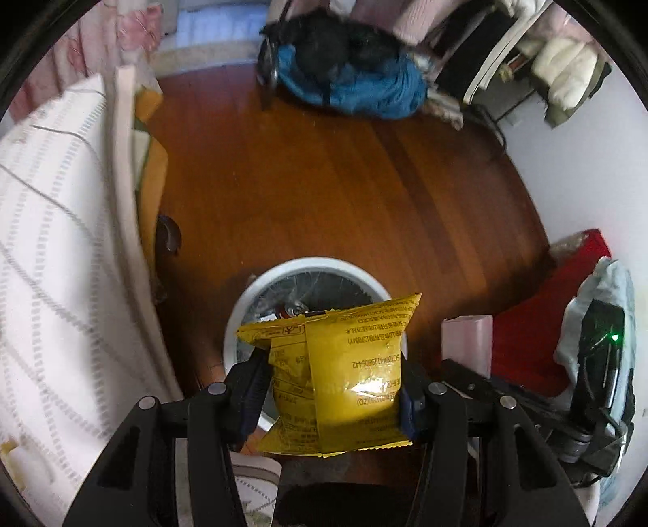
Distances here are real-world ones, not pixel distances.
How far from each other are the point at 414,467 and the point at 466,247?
819 millimetres

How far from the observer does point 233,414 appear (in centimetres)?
6.6

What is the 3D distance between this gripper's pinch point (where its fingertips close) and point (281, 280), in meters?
0.204

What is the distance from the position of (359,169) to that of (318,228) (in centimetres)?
27.2

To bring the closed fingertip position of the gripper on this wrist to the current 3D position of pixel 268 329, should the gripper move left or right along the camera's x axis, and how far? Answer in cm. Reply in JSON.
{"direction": "left", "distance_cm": 2.4}

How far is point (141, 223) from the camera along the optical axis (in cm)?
26.9

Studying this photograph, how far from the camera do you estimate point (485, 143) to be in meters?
1.210

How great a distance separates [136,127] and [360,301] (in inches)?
15.69

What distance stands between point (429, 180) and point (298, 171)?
0.531 m

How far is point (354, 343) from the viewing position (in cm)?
8.9

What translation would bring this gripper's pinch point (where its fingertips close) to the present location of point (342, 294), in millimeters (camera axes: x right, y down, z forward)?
(25, -5, 265)

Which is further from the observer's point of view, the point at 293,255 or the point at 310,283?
the point at 293,255

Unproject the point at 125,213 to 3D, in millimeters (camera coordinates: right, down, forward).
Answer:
(-187, -57, 169)

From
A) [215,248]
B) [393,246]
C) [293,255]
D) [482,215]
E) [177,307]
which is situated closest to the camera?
[177,307]

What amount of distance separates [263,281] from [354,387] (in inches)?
9.29

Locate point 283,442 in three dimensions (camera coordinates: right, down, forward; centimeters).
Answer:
(-1.8, 7.2, 8.9)

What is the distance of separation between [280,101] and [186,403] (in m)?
0.946

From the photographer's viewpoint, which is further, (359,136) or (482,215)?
(482,215)

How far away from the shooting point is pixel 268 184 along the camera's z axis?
2.093 feet

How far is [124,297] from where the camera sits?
147 millimetres

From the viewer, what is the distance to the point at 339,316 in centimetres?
9.9

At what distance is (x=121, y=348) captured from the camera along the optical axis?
12.0 cm

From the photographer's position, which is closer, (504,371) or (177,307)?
(504,371)

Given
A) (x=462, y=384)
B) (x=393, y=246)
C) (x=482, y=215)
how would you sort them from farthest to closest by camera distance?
(x=482, y=215) > (x=393, y=246) > (x=462, y=384)

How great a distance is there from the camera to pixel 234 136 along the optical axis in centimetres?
63.7

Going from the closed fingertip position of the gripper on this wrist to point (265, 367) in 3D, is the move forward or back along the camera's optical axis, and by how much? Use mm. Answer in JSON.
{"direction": "back", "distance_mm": 36}

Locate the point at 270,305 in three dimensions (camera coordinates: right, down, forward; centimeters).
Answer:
(-9.3, 5.1, 40.4)
